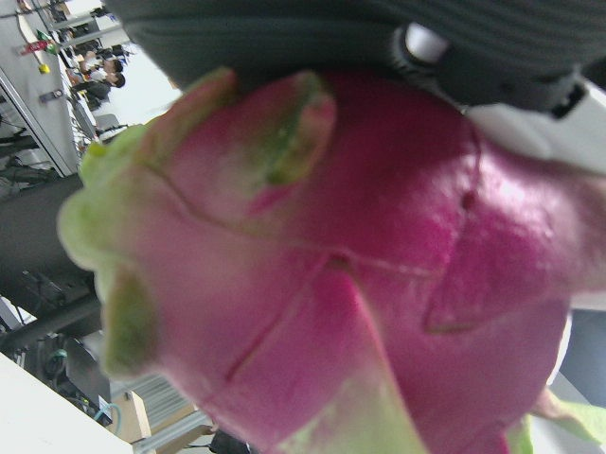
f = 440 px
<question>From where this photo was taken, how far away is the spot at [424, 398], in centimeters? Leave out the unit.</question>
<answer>8.5</answer>
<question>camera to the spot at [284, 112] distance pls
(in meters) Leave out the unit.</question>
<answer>0.082</answer>
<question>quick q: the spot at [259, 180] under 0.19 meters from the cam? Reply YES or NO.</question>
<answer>YES.</answer>
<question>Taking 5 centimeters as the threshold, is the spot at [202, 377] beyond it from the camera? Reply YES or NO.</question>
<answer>YES.</answer>
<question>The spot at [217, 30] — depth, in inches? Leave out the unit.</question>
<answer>3.1</answer>
